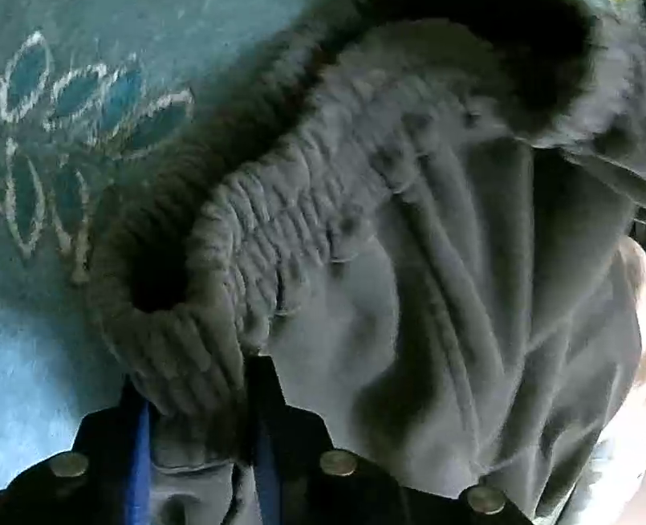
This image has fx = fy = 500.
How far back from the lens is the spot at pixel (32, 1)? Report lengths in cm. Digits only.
10.0

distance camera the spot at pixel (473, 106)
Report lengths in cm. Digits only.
15.1

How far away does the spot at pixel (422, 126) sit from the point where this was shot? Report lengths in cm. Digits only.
15.0

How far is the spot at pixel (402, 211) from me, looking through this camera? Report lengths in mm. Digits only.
163

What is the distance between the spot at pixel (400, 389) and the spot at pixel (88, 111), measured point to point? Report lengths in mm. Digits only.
143

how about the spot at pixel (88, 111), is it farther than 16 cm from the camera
Nope

